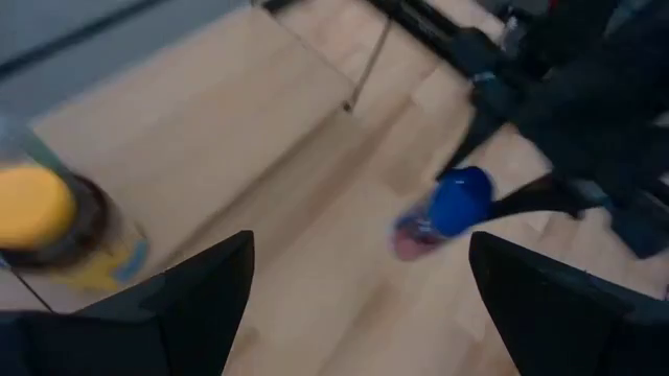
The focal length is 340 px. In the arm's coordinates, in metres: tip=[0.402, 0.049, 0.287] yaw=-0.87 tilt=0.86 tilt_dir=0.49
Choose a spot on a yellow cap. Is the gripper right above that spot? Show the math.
Yellow cap: at (58, 226)
Where the gripper would land: (280, 333)
Offset right in the picture ≈ -0.152 m
Offset up in the picture ≈ 0.040 m
Picture right, in the arm's axes = (cos(yaw), sin(yaw)) = (cos(-0.87), sin(-0.87)) = (0.645, -0.764)
Picture up, in the arm's axes = (-sin(yaw), cos(yaw)) = (0.764, 0.645)
Move = offset right × picture right + offset up × picture up = -0.152 × (0.645, -0.764) + 0.040 × (0.764, 0.645) = (-0.067, 0.142) m
Target = tip + move = (0.402, 0.049) + (-0.067, 0.142) = (0.335, 0.191) m
Distance to move = √((-0.067)² + 0.142²) = 0.157 m
Lined up (within 0.02 m)? 0.157 ≥ 0.02, so no
